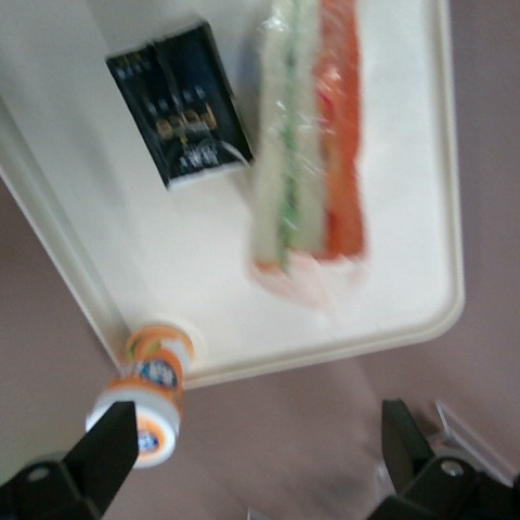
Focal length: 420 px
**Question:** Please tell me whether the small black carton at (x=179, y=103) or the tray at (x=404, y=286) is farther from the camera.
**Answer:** the tray

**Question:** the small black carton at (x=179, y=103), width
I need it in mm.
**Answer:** 54 mm

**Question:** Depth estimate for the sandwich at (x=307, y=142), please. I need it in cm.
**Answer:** 19.9 cm

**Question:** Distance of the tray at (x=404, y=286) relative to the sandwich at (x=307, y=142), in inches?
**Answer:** 6.0 in

